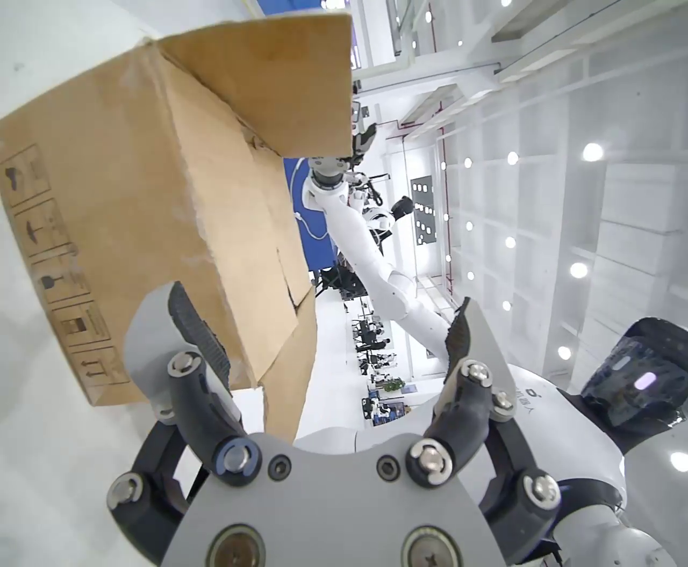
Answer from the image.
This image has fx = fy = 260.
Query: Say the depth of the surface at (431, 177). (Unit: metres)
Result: About 7.699 m
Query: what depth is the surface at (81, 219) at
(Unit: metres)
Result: About 0.168 m
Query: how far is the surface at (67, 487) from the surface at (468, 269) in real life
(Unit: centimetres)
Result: About 851.2 cm
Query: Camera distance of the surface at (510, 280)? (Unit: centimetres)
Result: About 593.0 cm
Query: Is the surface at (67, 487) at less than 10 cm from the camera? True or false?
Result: False
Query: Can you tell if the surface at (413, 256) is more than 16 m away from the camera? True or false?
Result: False
